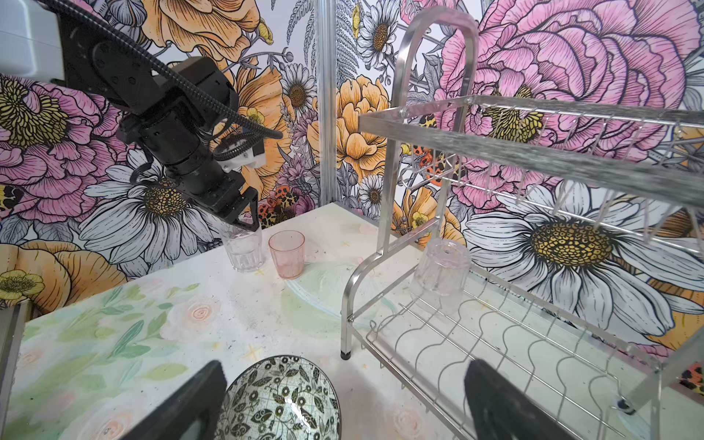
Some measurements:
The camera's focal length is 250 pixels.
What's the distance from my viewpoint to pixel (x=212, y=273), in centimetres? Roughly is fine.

54 cm

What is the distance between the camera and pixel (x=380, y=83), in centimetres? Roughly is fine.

60 cm

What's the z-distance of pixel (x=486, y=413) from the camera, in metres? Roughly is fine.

0.08 m

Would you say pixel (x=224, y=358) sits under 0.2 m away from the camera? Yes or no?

no

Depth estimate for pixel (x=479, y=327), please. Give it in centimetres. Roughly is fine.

44 cm

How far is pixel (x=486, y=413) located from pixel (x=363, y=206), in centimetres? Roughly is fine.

73 cm

